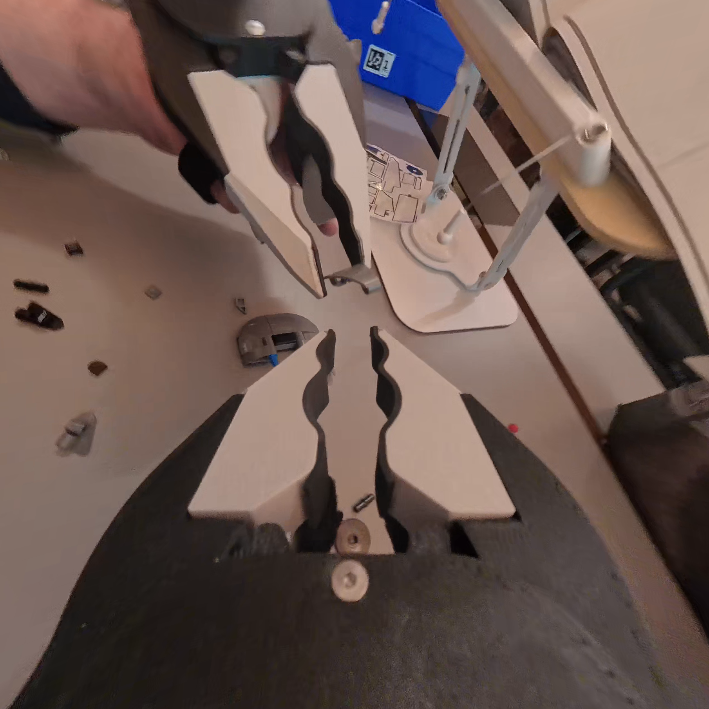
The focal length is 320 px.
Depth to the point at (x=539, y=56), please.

19.2 centimetres.

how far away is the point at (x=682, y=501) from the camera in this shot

26.9 centimetres.

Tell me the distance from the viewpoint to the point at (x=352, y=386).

25.5 centimetres.

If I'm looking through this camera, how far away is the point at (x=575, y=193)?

18.6 centimetres.

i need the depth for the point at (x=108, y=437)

18.3 centimetres.

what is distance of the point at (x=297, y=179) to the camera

19.5 centimetres.

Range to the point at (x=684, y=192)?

15.5 centimetres.

